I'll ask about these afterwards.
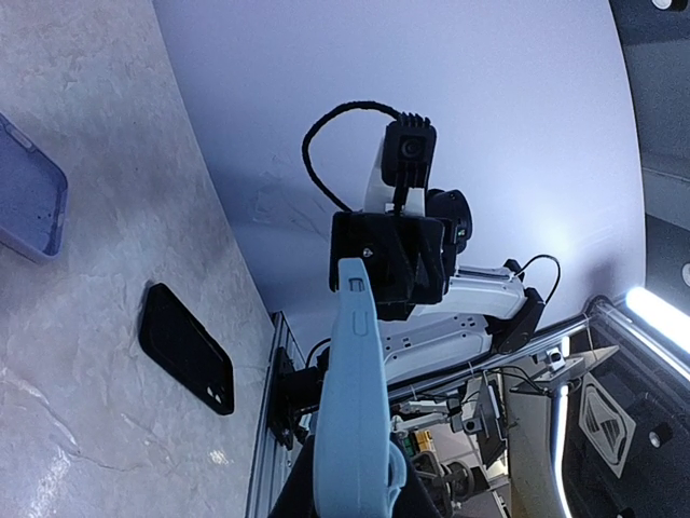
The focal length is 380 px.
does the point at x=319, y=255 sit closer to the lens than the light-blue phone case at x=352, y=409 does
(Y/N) N.
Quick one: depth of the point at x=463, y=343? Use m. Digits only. 0.586
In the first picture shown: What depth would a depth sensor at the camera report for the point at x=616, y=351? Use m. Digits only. 0.705
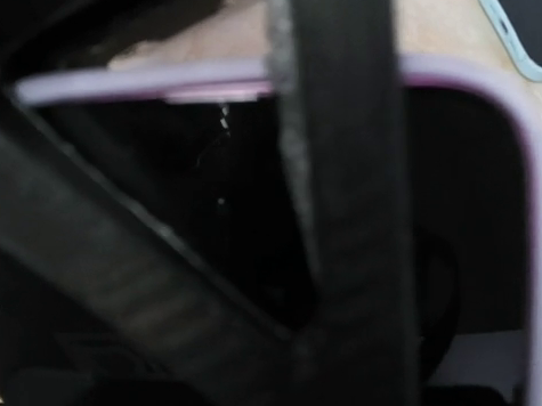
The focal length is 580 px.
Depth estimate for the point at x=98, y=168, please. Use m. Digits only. 0.061
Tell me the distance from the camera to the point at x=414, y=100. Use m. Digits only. 0.059
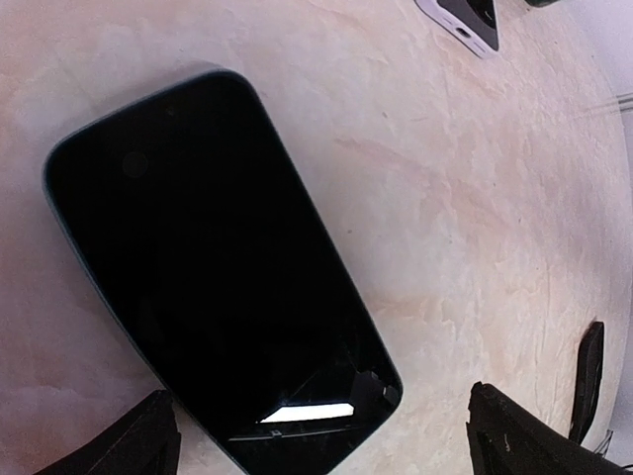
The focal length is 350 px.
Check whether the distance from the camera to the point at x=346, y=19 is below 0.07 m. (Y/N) N.
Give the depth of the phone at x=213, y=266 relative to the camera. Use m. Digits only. 0.098
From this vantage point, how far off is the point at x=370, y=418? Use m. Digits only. 0.125
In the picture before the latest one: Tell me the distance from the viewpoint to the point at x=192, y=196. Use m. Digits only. 0.064
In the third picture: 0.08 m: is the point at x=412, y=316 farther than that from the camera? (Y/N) Y.
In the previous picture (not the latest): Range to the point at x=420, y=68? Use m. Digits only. 0.057
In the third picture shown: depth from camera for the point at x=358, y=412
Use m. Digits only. 0.122
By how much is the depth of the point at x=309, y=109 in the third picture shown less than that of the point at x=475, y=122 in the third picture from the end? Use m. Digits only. 0.536
